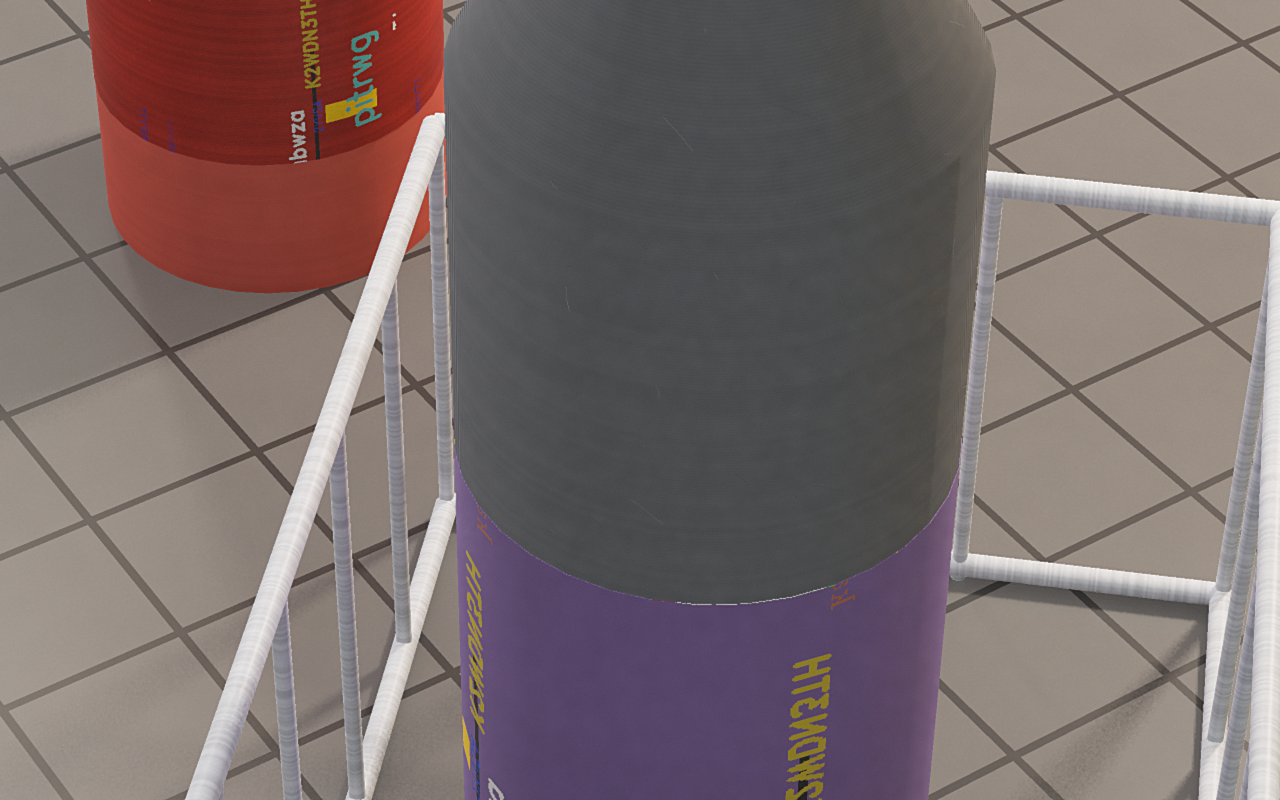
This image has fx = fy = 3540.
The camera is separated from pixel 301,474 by 66.4 cm.
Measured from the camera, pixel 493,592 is 60.6 cm away.
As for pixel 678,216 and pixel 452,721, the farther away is pixel 452,721.
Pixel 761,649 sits 58.8 cm from the camera.
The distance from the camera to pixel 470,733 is 64.3 cm.
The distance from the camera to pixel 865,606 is 59.2 cm.
